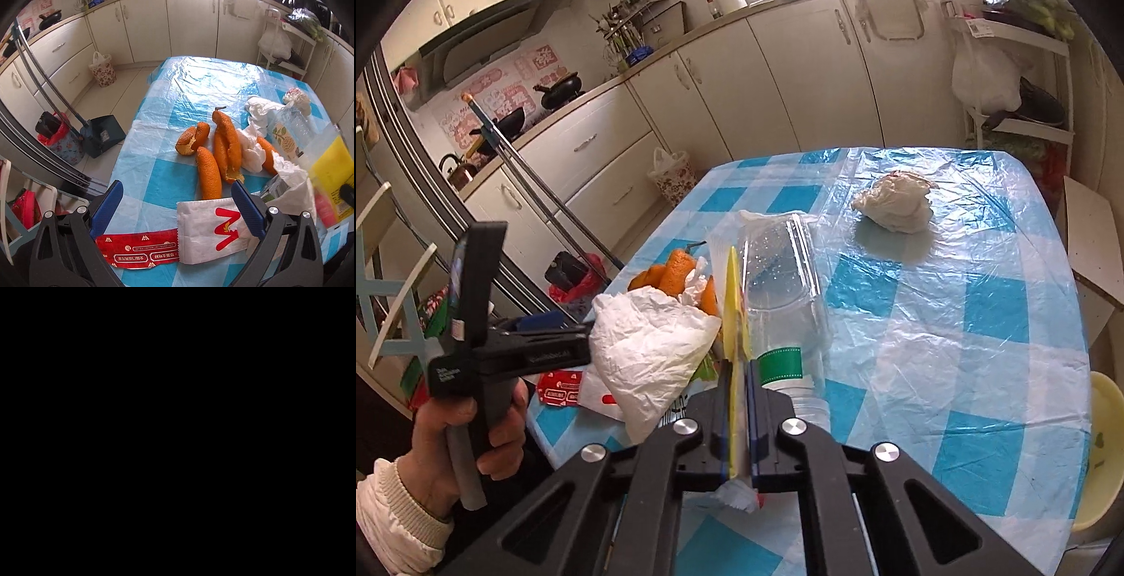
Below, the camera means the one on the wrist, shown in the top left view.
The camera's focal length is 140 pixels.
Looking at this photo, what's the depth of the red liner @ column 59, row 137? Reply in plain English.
Maybe 46.5cm.
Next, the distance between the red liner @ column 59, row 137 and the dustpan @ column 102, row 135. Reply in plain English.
Roughly 29.2cm in a straight line.
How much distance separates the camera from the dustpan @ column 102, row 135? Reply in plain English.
It's roughly 73.8cm from the lens.
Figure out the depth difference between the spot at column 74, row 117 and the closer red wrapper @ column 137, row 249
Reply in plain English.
78.1cm farther.
